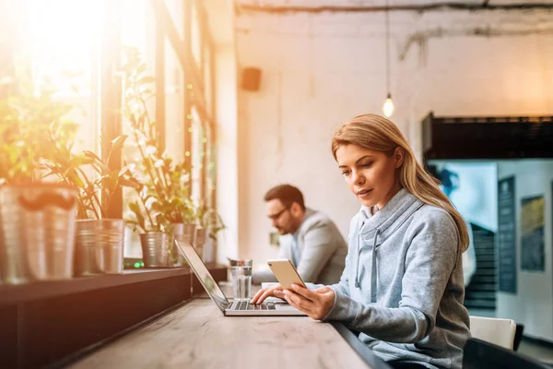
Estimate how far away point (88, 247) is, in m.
1.271
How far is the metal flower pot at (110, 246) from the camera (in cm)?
132.4
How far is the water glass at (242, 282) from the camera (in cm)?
248.4
